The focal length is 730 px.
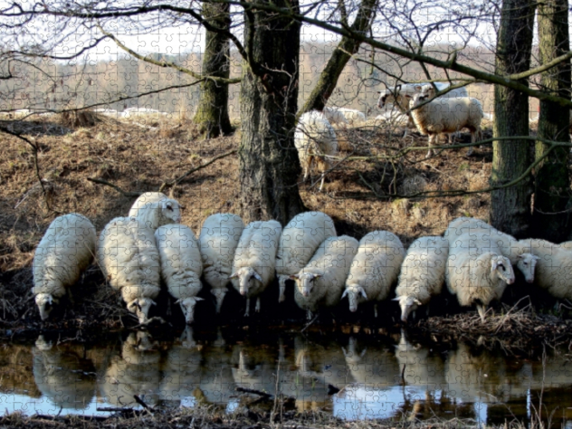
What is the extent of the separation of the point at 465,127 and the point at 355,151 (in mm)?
8269

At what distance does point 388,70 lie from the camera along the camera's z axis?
7.09 meters

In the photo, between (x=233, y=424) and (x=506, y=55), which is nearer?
(x=233, y=424)

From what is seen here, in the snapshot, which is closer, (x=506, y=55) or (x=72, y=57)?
(x=72, y=57)

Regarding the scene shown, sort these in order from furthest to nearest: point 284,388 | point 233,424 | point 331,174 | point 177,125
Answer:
1. point 177,125
2. point 331,174
3. point 284,388
4. point 233,424

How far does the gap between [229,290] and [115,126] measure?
7.50 m

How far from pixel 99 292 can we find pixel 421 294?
183 inches

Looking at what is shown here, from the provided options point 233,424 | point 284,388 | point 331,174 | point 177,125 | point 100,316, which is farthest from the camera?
point 177,125

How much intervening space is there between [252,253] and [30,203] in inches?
208

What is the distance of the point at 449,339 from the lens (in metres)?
9.43

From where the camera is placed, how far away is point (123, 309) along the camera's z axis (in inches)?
401

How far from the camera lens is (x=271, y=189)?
12.0 meters

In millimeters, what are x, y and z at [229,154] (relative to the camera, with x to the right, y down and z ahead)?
(-1038, -1104, 13347)

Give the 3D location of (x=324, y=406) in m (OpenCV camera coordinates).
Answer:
(0.36, 1.81, 6.81)

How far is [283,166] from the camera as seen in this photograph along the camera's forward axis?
39.1ft

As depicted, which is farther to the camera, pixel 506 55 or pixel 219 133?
pixel 219 133

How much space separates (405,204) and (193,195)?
393 cm

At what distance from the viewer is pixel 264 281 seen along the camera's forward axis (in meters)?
10.4

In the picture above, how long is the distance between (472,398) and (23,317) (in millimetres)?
6382

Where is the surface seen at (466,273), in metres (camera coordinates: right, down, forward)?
(2.47, 0.81, 9.88)

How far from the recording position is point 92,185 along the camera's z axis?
1392cm

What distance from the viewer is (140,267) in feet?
33.5

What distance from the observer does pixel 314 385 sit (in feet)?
24.7
